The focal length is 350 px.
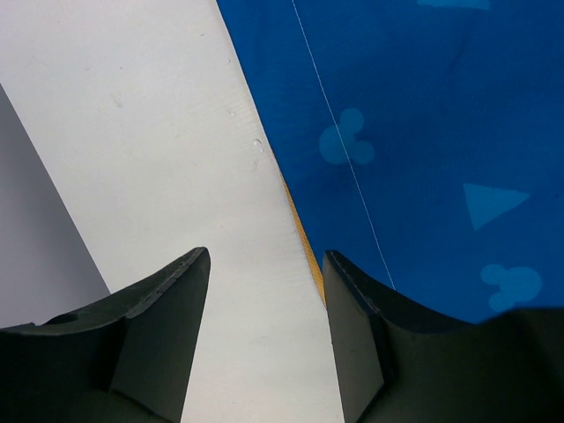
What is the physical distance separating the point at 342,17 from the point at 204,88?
0.097 meters

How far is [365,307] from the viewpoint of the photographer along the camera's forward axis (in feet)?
0.281

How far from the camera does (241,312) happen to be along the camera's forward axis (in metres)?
0.289

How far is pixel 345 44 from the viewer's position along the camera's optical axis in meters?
0.196

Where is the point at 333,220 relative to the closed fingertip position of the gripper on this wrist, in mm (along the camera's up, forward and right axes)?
(15, 86, 43)

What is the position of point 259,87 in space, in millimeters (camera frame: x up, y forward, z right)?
(82, 217, -12)

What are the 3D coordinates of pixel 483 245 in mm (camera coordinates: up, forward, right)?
(-18, 213, 128)

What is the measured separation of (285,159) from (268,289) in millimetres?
106

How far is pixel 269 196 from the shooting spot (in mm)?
245

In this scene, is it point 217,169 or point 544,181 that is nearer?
point 544,181

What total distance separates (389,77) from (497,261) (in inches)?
5.19

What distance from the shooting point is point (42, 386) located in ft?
0.161

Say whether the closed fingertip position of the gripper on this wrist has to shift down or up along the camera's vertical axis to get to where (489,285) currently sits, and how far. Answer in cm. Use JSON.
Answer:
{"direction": "down", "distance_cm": 2.7}

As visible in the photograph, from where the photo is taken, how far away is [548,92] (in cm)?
17.7

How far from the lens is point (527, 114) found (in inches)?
7.21

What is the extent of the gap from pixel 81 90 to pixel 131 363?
0.256 meters

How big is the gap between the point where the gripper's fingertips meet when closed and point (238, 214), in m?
0.113

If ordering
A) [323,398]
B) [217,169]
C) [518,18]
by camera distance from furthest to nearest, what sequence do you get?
1. [323,398]
2. [217,169]
3. [518,18]

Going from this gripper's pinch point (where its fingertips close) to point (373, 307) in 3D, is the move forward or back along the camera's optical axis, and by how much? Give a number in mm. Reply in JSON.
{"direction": "back", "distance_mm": 65}

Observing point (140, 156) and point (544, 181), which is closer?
point (544, 181)

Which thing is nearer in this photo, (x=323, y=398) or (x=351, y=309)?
(x=351, y=309)

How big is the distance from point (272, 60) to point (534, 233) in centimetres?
18.8

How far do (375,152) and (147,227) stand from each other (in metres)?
0.191

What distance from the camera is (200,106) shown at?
0.236 meters

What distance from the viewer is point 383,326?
7.2 centimetres

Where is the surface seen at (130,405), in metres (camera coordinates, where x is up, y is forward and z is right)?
(-0.041, 0.074, -0.032)

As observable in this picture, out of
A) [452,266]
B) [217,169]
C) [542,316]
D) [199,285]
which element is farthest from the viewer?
[217,169]
